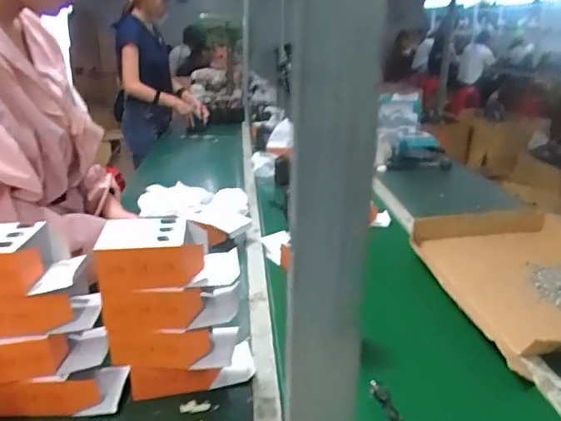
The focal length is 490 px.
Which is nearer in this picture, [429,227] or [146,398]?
[146,398]

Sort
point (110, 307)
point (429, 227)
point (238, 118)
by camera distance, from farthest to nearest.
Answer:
point (238, 118), point (429, 227), point (110, 307)

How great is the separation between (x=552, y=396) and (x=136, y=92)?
2462 mm

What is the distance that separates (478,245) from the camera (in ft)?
4.06

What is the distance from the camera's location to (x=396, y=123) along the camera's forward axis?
7.073ft

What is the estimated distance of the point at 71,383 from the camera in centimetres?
67.4

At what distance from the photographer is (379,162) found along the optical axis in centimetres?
195.4

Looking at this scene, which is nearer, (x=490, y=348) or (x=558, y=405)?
(x=558, y=405)

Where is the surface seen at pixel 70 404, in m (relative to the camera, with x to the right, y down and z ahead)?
(-0.298, 0.276, 0.690)

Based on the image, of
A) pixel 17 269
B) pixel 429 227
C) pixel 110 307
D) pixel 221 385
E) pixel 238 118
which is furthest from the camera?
pixel 238 118

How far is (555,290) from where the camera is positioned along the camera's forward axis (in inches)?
38.74

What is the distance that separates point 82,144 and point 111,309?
0.40 meters

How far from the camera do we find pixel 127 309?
66.5 cm

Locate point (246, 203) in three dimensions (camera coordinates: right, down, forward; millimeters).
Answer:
(-102, -21, 1474)

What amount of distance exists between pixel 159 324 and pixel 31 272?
179mm

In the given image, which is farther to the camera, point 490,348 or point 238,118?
point 238,118

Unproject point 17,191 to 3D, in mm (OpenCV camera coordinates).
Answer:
(-410, -29, 761)

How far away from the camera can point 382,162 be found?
1.95 m

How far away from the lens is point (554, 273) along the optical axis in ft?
3.43

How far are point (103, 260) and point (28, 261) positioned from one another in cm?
8.6

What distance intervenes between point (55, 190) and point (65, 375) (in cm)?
37.3

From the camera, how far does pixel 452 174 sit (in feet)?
5.80

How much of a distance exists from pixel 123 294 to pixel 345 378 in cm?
49.0
